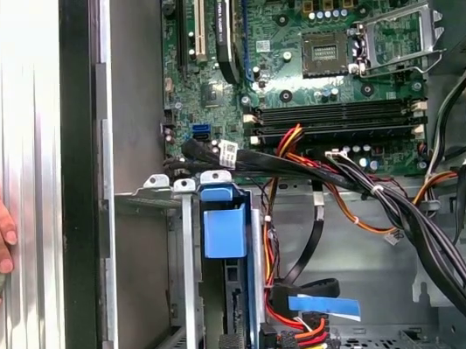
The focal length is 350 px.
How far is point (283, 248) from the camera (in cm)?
33.9
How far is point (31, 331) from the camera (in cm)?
37.4
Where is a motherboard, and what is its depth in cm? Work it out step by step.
Position in the image: (254, 69)
Opposite edges: (163, 87), (425, 87)
Apparent size = 425 - 163 = 262 px
True size ≈ 24.3 cm
Depth = focal length * true size / apparent size = 350 * 24.3 / 262 = 32.5 cm
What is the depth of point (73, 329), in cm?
18.1
